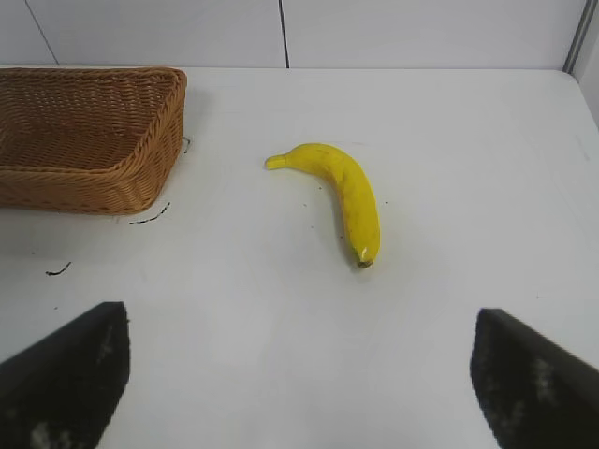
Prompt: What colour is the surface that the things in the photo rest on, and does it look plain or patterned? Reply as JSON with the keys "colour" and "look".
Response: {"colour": "white", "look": "plain"}

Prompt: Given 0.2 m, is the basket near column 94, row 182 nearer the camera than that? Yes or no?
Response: No

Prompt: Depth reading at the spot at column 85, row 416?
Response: It's about 0.100 m away.

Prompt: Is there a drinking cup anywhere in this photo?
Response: No, there isn't one.

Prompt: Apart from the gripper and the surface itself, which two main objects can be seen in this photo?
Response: A banana and a brown basket

